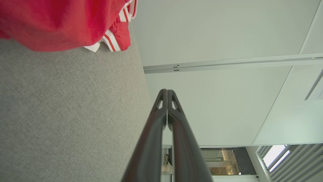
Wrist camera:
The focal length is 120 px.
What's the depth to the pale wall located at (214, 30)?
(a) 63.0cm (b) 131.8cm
a

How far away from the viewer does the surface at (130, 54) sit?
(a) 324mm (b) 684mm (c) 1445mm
a

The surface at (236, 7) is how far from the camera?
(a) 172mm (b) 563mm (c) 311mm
b

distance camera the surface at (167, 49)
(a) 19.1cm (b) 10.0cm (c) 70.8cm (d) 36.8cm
c

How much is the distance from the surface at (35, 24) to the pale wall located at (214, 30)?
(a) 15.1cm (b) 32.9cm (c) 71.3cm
c

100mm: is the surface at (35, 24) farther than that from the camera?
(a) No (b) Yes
a

